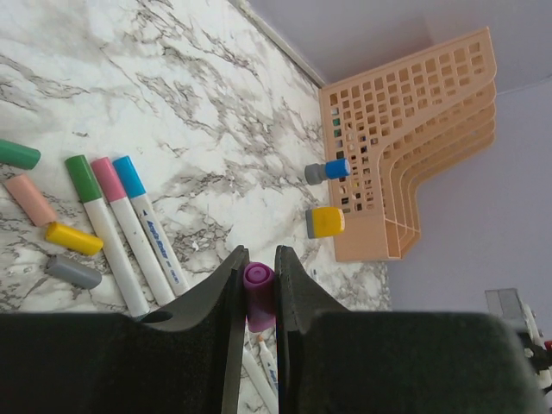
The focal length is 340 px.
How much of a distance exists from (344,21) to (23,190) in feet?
1.657

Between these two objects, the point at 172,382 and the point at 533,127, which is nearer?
the point at 172,382

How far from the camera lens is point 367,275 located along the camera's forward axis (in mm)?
703

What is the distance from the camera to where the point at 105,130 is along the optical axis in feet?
0.806

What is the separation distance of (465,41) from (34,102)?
0.558 m

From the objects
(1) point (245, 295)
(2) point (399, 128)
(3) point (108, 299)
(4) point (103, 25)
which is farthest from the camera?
(2) point (399, 128)

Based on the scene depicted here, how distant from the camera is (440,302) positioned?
0.784 metres

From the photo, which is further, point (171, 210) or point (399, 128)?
point (399, 128)

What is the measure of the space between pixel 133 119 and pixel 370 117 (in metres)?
0.416

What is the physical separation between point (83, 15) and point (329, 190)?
430 mm

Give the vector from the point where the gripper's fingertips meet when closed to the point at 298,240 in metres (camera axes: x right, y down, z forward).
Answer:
(0.035, 0.021, 0.321)

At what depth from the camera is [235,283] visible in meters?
0.101

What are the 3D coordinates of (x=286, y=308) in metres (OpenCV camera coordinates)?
(0.002, 0.023, 0.081)

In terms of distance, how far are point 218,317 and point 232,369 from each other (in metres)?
0.020

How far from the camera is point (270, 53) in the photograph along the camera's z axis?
1.602 feet

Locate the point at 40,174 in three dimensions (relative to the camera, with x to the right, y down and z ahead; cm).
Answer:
(-14.6, -2.3, 20.4)

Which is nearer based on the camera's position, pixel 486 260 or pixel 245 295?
pixel 245 295

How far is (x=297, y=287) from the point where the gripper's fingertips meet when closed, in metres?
0.056

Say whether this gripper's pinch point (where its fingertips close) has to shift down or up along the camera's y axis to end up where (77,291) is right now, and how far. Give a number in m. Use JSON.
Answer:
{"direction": "down", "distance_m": 0.032}

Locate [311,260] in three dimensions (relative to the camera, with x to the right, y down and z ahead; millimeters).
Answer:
(48, 71, 495)

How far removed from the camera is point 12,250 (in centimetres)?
18.6

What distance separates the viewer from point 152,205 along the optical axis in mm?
257

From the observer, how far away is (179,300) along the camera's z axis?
8.7 centimetres

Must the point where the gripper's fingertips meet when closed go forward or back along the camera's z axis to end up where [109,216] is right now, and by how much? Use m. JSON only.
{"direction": "forward", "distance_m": 0.077}

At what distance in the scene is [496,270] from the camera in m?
0.732

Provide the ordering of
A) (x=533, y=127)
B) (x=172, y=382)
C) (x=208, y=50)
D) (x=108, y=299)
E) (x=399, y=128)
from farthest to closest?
(x=533, y=127)
(x=399, y=128)
(x=208, y=50)
(x=108, y=299)
(x=172, y=382)

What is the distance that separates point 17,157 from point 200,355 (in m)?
0.198
